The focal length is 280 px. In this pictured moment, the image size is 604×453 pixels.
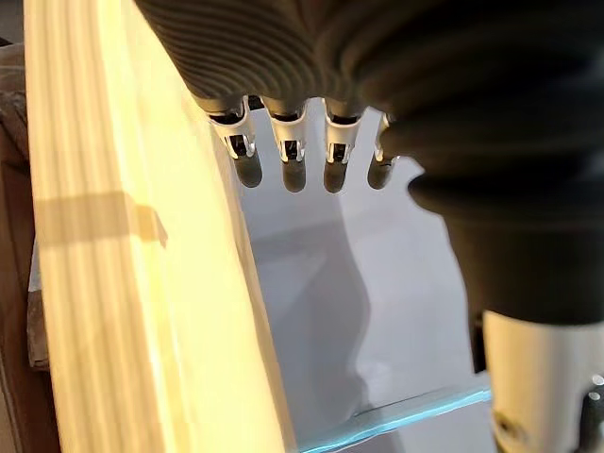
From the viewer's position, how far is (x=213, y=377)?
18.5 cm

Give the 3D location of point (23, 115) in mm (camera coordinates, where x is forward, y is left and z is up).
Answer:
(325, 336, 140)

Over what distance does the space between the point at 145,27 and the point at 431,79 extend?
0.239 metres

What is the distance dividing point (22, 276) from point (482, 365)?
17.50 inches

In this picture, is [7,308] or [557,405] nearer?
[557,405]

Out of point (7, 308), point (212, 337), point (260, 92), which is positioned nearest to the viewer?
point (260, 92)

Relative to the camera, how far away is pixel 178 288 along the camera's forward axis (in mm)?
163

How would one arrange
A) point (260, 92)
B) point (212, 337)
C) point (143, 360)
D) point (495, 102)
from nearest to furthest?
point (495, 102)
point (260, 92)
point (143, 360)
point (212, 337)

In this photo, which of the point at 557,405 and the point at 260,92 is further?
the point at 260,92

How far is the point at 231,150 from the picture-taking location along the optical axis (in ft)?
0.413

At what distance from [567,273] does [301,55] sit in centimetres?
6.6

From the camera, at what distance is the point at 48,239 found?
0.133 metres

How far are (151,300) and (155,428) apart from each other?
56 millimetres

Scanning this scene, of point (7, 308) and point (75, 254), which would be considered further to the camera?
point (7, 308)

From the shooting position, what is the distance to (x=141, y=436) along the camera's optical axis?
0.122 meters

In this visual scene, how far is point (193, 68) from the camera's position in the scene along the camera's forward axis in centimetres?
6.9

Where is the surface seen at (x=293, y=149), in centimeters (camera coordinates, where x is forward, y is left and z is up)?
(13.4, 0.8, 4.1)

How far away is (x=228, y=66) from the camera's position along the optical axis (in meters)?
0.069

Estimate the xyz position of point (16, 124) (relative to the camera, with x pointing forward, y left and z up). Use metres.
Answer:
(0.328, 0.347, 0.132)

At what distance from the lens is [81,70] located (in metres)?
0.149

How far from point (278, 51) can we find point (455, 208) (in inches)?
2.00

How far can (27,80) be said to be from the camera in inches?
5.80

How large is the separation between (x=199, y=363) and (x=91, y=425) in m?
0.055
